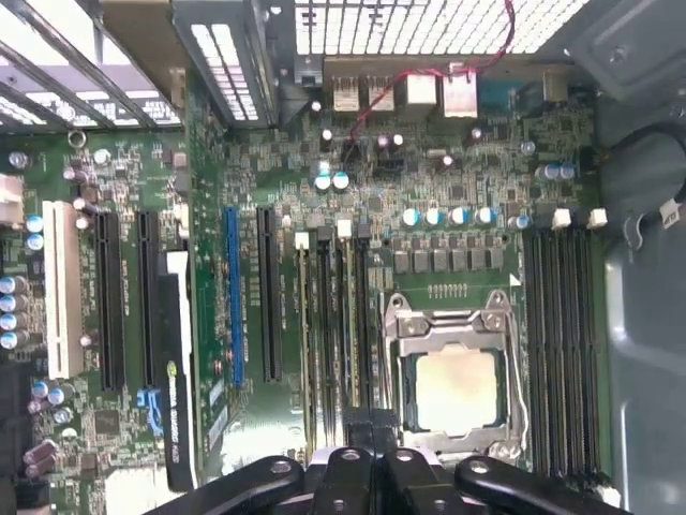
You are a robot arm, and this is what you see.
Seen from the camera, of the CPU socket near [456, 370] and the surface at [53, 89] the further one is the CPU socket near [456, 370].
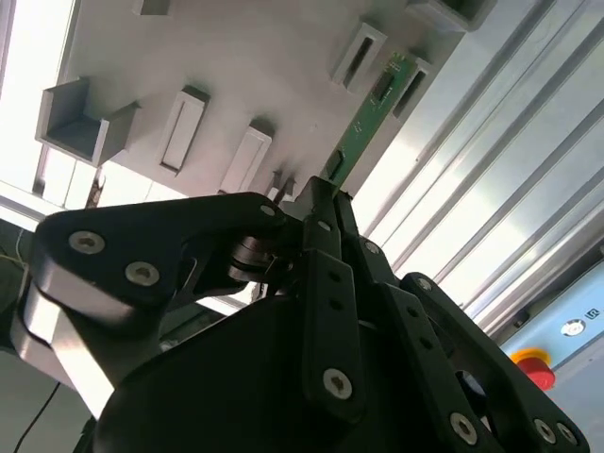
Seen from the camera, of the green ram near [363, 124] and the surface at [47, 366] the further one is the green ram near [363, 124].
